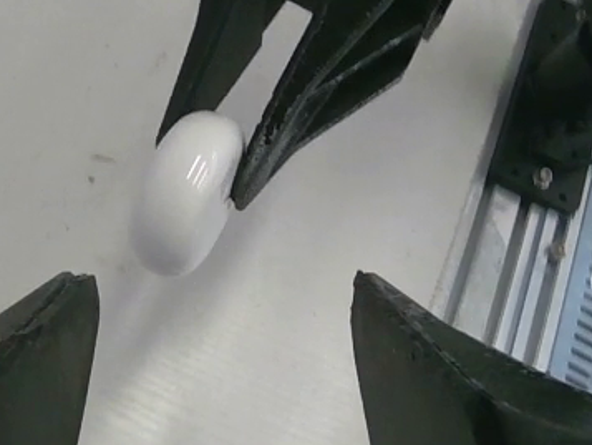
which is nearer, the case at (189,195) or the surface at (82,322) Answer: the surface at (82,322)
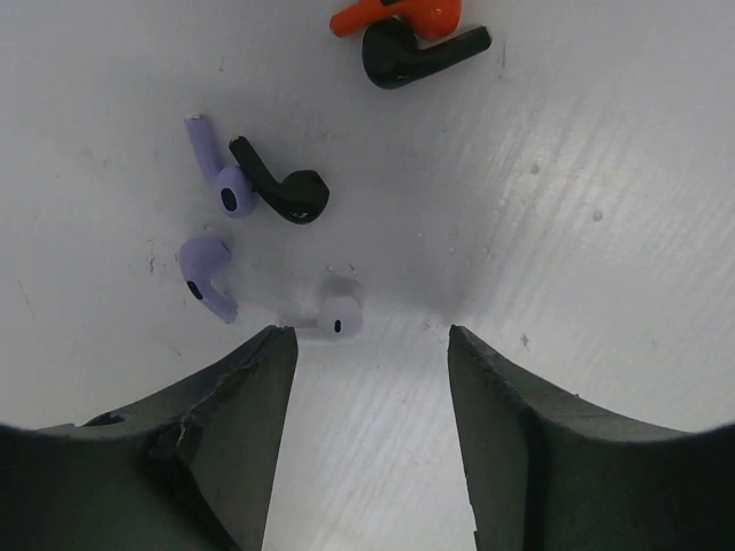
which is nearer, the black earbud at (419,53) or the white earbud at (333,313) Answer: the black earbud
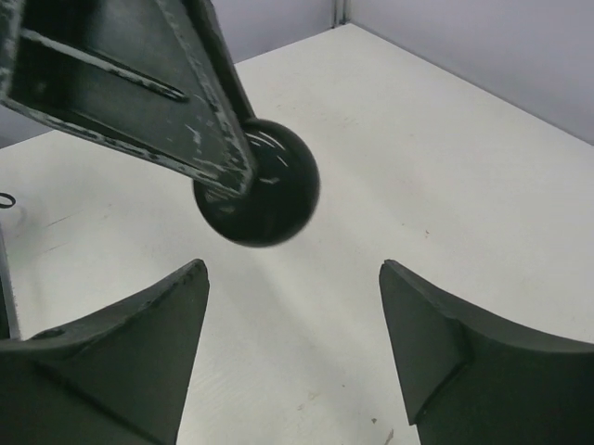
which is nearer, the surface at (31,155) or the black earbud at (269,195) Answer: the black earbud at (269,195)
